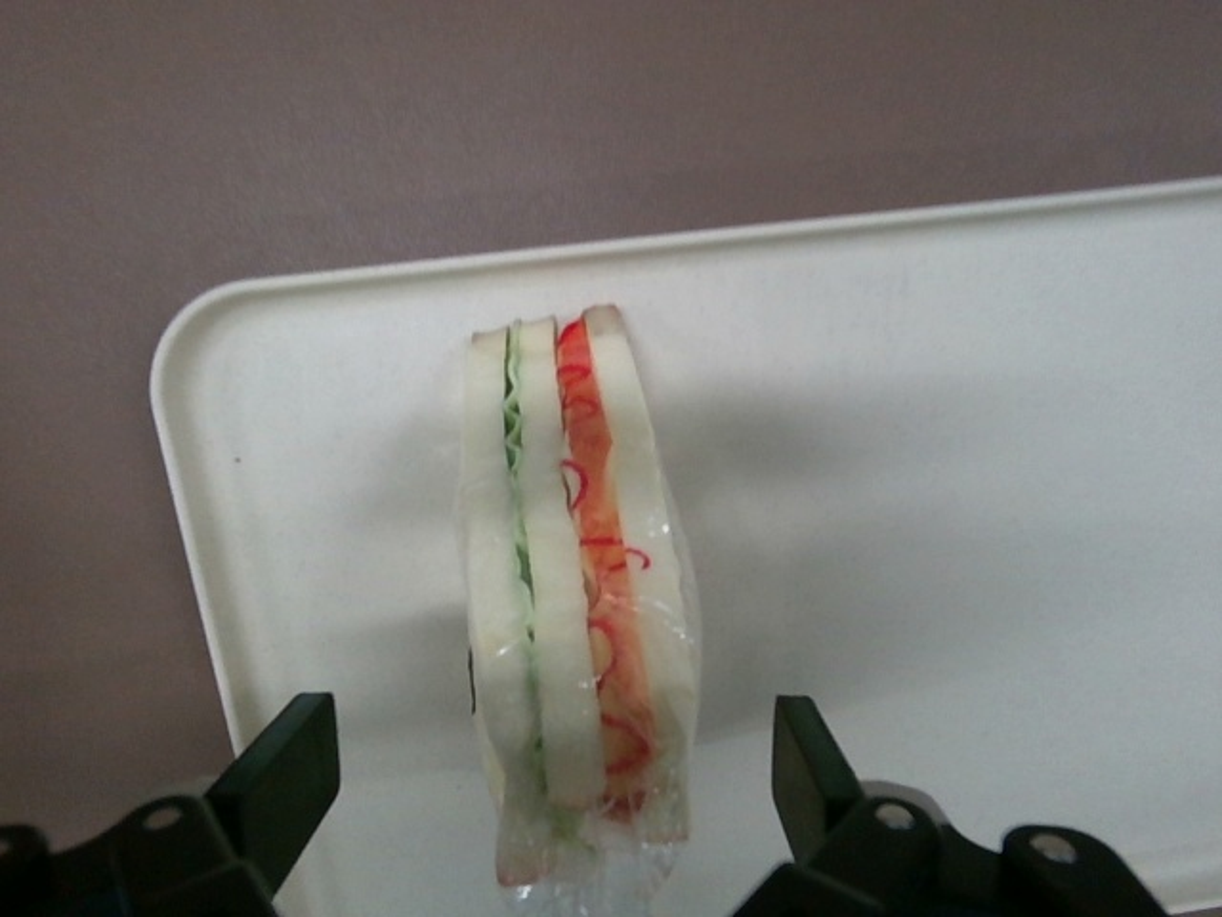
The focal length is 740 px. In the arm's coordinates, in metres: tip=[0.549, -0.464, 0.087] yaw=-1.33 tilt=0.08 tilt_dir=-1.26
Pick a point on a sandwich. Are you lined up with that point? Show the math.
Sandwich: at (571, 593)
Where the gripper would land: (561, 706)
Offset right in the image ≈ 0.003 m
Offset up in the image ≈ 0.024 m
Image right, in the arm's axes = (cos(yaw), sin(yaw)) = (cos(-1.33), sin(-1.33)) = (0.238, -0.971)
Image up, in the arm's axes = (-sin(yaw), cos(yaw)) = (0.971, 0.238)
Move = offset right × image right + offset up × image up = 0.003 × (0.238, -0.971) + 0.024 × (0.971, 0.238) = (0.024, 0.003) m
Goal = tip + move = (0.549, -0.464) + (0.024, 0.003) = (0.573, -0.461) m
Length of the move = √(0.024² + 0.003²) = 0.024 m
Lined up (within 0.02 m)? 0.024 ≥ 0.02, so no
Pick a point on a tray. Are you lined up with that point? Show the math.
Tray: at (955, 480)
Where the gripper would land: (561, 706)
Offset right in the image ≈ 0.135 m
Offset up in the image ≈ 0.032 m
Image right, in the arm's axes = (cos(yaw), sin(yaw)) = (cos(-1.33), sin(-1.33)) = (0.238, -0.971)
Image up, in the arm's axes = (-sin(yaw), cos(yaw)) = (0.971, 0.238)
Move = offset right × image right + offset up × image up = 0.135 × (0.238, -0.971) + 0.032 × (0.971, 0.238) = (0.063, -0.123) m
Goal = tip + move = (0.549, -0.464) + (0.063, -0.123) = (0.612, -0.587) m
Length of the move = √(0.063² + (-0.123)²) = 0.138 m
Lined up (within 0.02 m)? 0.138 ≥ 0.02, so no
